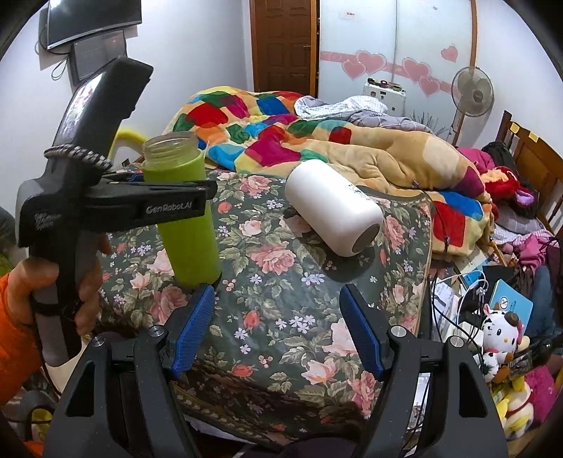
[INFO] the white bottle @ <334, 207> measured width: 80 mm
